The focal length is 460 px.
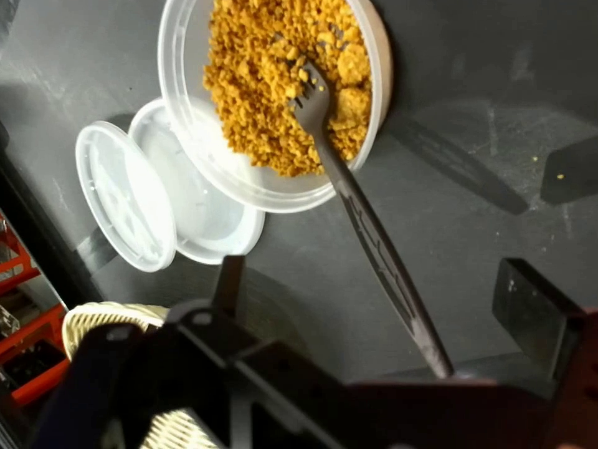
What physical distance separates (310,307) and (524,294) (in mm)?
174

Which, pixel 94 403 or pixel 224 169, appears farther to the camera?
pixel 224 169

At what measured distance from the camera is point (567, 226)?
198mm

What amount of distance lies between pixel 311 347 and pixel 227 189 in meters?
0.136

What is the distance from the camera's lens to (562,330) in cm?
12.6

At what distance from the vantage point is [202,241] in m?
0.334

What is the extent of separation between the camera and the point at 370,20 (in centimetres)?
18.8

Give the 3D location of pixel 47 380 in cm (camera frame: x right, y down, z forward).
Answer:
(-121.0, 75.2, 217.0)

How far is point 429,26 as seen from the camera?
0.193 m

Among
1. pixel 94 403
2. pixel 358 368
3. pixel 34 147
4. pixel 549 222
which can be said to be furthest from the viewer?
pixel 34 147

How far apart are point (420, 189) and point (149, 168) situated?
0.179 metres

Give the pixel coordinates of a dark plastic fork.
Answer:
[381,249]

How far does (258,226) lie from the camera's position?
0.955ft

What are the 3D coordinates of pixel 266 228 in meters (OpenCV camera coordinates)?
(-0.021, 0.003, 0.295)

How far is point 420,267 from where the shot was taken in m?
0.246

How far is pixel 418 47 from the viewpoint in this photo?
0.199 metres

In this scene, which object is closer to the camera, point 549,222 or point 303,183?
point 549,222

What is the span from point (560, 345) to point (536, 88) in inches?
4.16

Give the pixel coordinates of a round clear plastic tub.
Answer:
[288, 202]
